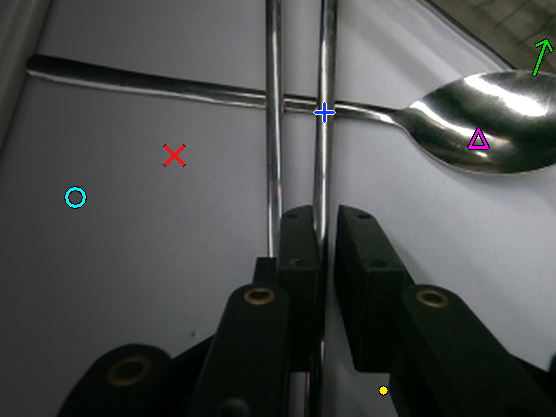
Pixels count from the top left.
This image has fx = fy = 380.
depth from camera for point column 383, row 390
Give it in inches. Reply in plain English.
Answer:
Around 3.8 inches.
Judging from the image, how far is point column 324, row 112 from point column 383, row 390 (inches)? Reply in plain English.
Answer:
approx 3.4 inches
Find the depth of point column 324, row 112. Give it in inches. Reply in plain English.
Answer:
5.0 inches from the camera.
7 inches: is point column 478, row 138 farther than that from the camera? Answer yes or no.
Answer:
no
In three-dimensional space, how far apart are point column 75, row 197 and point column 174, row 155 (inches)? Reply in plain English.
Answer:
Around 1.3 inches.
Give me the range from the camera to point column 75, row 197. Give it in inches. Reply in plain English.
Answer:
Close to 4.7 inches.
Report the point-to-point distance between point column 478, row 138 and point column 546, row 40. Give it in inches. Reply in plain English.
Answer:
About 1.9 inches, straight-line.
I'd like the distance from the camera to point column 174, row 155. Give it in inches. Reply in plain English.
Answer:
Its depth is about 4.9 inches.
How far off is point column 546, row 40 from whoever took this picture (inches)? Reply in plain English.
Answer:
Estimated at 5.0 inches.
